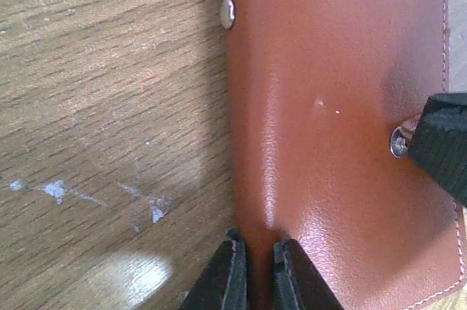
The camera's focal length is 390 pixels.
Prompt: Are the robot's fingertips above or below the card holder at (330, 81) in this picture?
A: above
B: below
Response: B

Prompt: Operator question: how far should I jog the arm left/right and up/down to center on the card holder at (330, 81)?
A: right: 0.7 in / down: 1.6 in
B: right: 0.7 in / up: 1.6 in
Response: B

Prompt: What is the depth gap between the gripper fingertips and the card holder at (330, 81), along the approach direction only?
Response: 0.7 in

